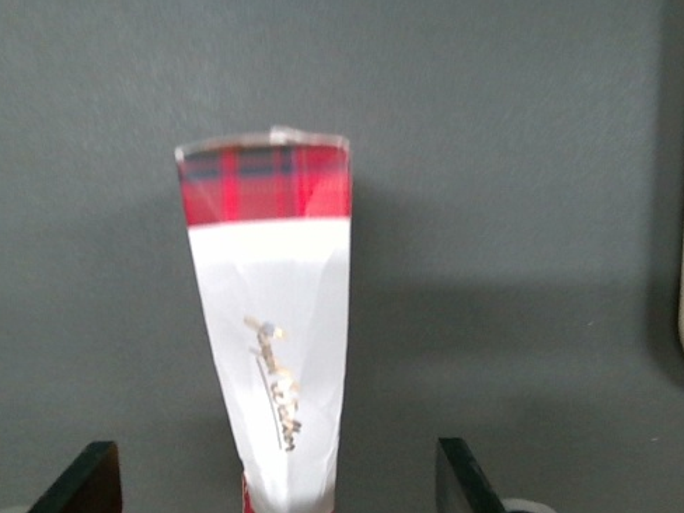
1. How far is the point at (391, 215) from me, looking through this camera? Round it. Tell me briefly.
In this image, the depth of the point at (391, 215) is roughly 23 cm.
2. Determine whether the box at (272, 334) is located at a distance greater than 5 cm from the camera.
Yes.
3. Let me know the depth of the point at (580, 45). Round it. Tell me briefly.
The estimated depth of the point at (580, 45) from the camera is 22 cm.
